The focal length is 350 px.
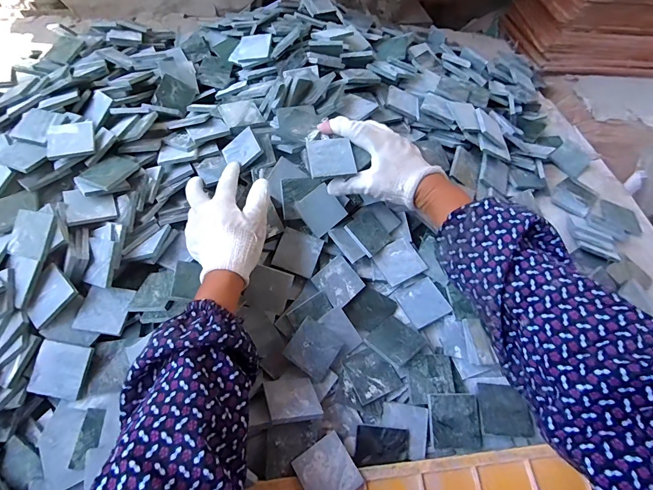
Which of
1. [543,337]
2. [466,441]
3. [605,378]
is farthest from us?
[466,441]

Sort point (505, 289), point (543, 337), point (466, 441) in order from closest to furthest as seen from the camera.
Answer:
1. point (543, 337)
2. point (505, 289)
3. point (466, 441)

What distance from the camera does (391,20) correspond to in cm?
84.4

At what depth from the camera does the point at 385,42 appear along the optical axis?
0.62 m

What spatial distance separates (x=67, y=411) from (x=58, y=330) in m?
0.08

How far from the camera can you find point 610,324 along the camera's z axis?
0.876 ft

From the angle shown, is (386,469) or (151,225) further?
(151,225)

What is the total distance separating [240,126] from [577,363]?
0.41 metres

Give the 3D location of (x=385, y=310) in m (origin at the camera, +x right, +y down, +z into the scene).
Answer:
(0.069, 0.077, 0.430)

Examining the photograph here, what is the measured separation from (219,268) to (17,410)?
9.57 inches

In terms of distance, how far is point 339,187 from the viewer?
0.39 metres

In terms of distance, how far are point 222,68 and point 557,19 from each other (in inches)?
27.41

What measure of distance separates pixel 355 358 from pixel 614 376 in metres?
0.22

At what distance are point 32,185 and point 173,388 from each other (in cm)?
31.9

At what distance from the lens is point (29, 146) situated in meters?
0.40

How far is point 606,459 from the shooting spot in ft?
0.77

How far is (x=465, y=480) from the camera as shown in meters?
0.34

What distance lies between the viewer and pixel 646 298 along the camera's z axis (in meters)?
0.47

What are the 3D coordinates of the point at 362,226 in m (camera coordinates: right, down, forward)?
(0.044, -0.023, 0.447)

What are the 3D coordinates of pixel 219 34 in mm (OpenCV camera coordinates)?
(-193, -379, 614)

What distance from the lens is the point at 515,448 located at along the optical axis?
353mm

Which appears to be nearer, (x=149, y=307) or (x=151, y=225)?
(x=149, y=307)

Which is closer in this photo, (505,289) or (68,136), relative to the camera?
(505,289)
